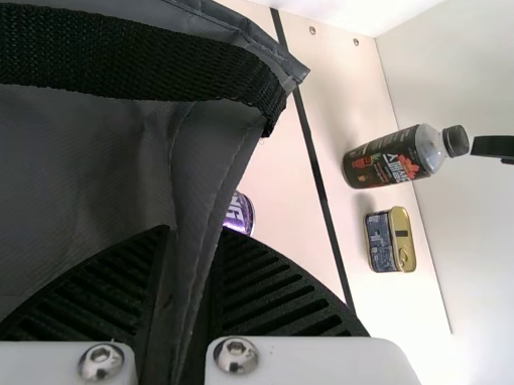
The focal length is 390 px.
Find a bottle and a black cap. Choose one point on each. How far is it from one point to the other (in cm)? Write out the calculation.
Bottle: at (410, 154), depth ≈ 50.5 cm
Black cap: at (455, 136), depth ≈ 49.7 cm
Offset in the image plane ≈ 5.8 cm
Depth offset = 50.5 - 49.7 = 0.8 cm
Distance = √(offset in the image plane² + depth offset²) = √(5.8² + 0.8²) = 5.9 cm
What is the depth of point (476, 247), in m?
0.675
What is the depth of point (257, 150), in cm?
48.6
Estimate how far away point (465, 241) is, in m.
0.687
